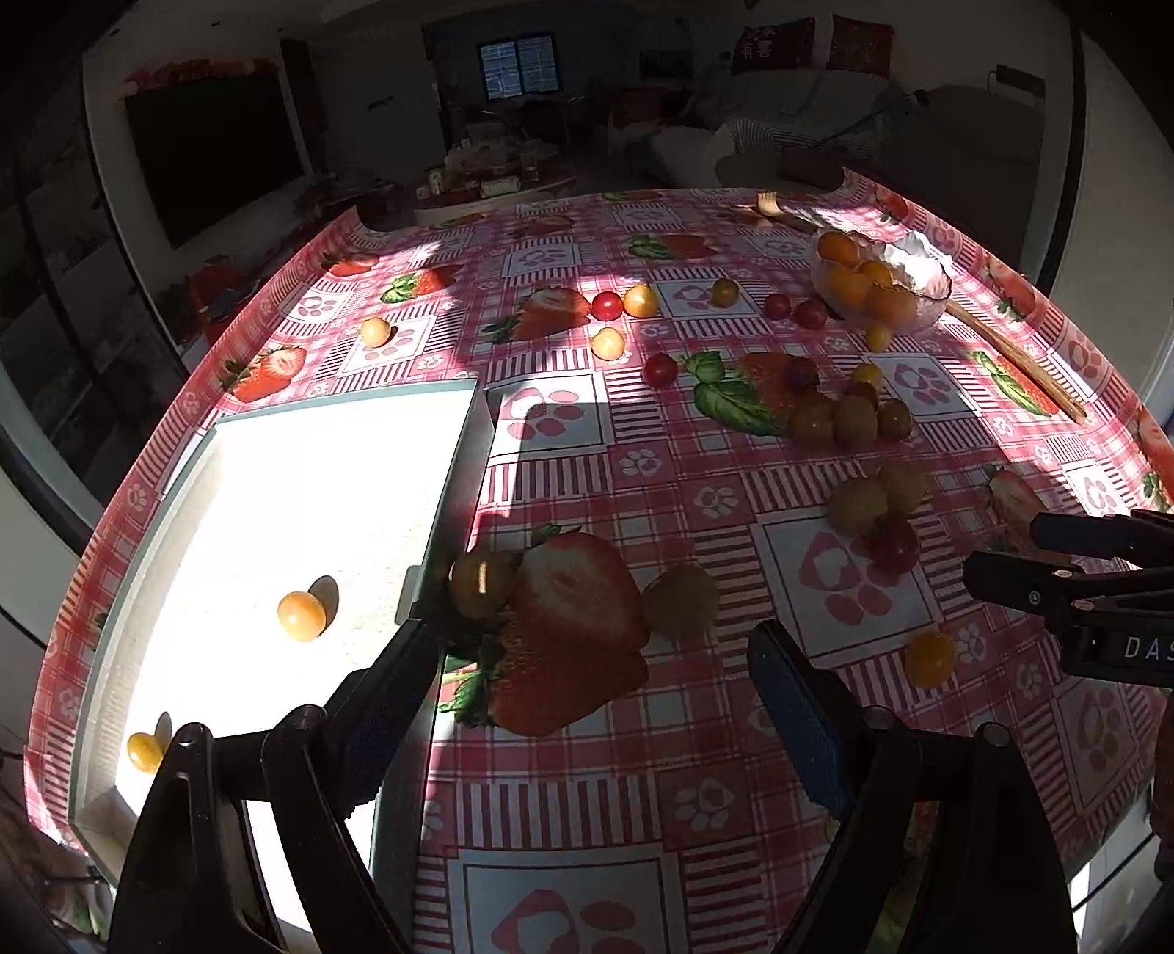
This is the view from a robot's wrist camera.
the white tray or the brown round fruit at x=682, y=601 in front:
the brown round fruit
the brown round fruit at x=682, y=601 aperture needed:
2.7 centimeters
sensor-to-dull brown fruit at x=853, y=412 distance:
19.3 centimeters
